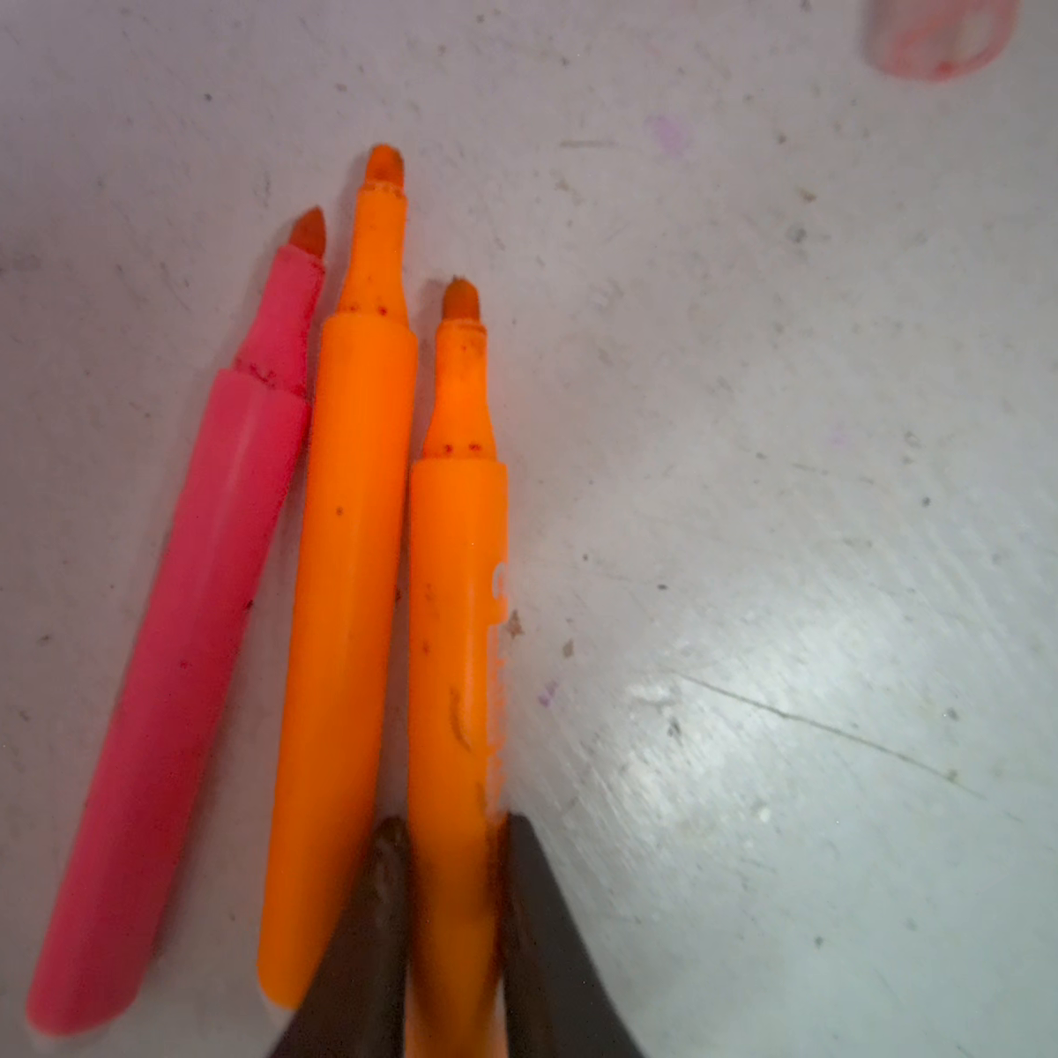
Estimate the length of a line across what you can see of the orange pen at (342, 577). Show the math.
Physical span: about 1.5 cm
Edge pixels: (297, 573), (395, 582)
Apparent span = sqrt((395 - 297)^2 + (582 - 573)^2) = 98 px
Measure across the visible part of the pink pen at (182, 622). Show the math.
Physical span: about 1.4 cm
Edge pixels: (145, 612), (240, 640)
Apparent span = sqrt((240 - 145)^2 + (640 - 612)^2) = 99 px
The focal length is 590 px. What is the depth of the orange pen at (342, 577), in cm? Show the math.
Depth = focal length * physical span / apparent span = 590 * 1.5 / 98 = 9.0 cm
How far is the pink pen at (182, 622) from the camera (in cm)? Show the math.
Depth = focal length * physical span / apparent span = 590 * 1.4 / 99 = 8.3 cm
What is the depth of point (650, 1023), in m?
0.098
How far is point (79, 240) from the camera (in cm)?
9.9
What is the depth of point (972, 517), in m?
0.095
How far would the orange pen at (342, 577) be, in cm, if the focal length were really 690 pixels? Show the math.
Depth = focal length * physical span / apparent span = 690 * 1.5 / 98 = 10.6 cm
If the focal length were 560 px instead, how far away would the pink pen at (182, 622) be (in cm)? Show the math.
Depth = focal length * physical span / apparent span = 560 * 1.4 / 99 = 7.9 cm
